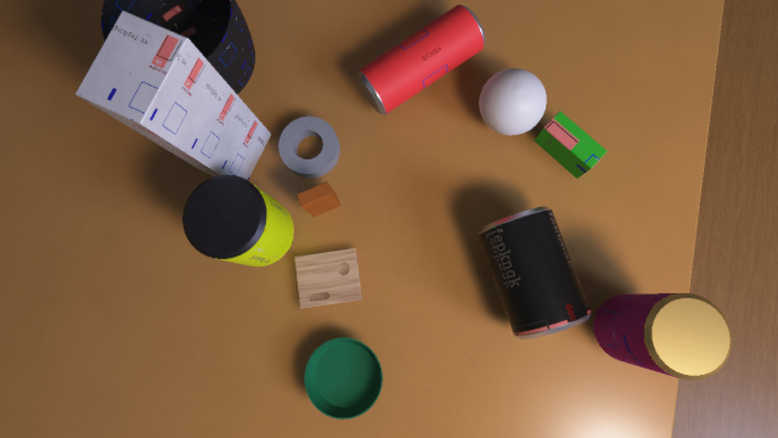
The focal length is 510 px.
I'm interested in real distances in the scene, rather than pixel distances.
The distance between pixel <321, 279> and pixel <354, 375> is 10cm.
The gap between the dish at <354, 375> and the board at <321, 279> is 4cm.
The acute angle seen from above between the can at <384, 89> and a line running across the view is 34°.
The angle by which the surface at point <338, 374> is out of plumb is 90°.
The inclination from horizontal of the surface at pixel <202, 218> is 0°.
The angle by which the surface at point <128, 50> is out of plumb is 90°.
